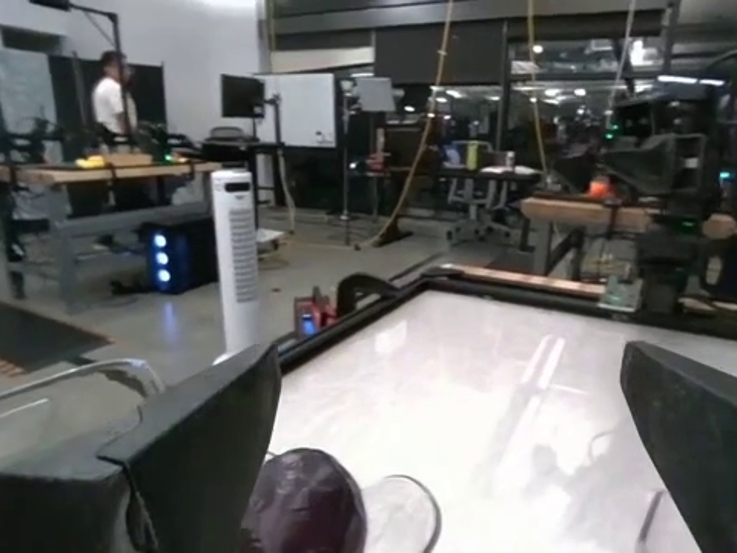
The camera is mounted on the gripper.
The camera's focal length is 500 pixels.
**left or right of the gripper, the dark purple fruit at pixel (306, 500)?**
Left.

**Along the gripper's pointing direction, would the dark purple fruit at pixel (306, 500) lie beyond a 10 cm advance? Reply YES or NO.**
NO.

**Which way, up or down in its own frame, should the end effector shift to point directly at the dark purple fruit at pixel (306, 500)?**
Down.

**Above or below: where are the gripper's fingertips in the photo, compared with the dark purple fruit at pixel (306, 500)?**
Above.

